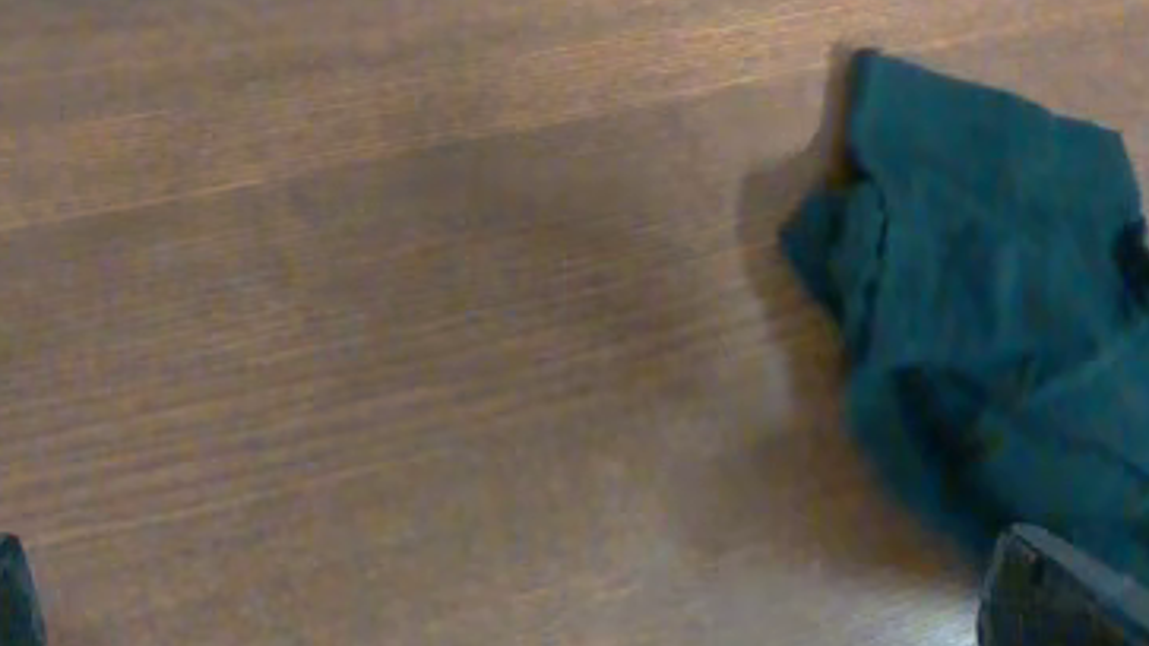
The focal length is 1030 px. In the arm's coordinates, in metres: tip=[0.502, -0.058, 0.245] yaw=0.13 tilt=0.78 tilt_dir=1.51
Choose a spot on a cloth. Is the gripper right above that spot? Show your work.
Cloth: at (1090, 400)
Going straight down, the gripper lands at: (369, 555)
Gap right in the image ~ 0.275 m
Gap up in the image ~ 0.058 m
Image right, in the arm's axes = (cos(yaw), sin(yaw)) = (cos(0.13), sin(0.13)) = (0.992, 0.130)
Image up, in the arm's axes = (-sin(yaw), cos(yaw)) = (-0.130, 0.992)
Move = gap right * image right + gap up * image up = 0.275 * (0.992, 0.130) + 0.058 * (-0.130, 0.992) = (0.265, 0.093) m
Goal = tip + move = (0.502, -0.058) + (0.265, 0.093) = (0.767, 0.035) m
Distance to move = sqrt(0.265**2 + 0.093**2) = 0.281 m
Lined up (within 0.02 m)? 0.281 >= 0.02, so no
